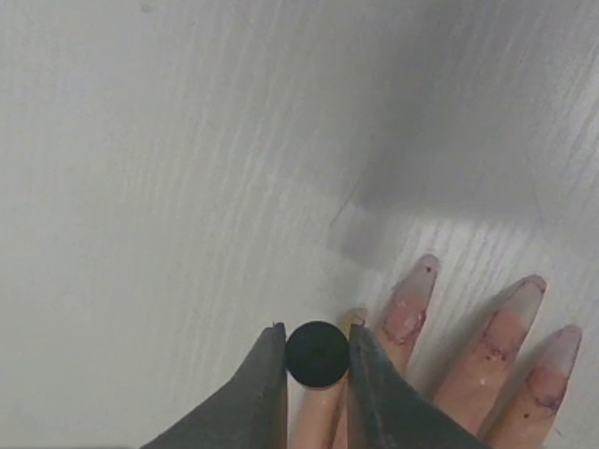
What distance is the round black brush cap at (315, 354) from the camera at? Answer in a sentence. I'd say 13.4 cm.
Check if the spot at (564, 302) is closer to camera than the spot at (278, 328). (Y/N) N
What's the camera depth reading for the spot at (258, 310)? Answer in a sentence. It's 20.9 cm away.
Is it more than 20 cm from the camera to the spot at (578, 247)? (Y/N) N
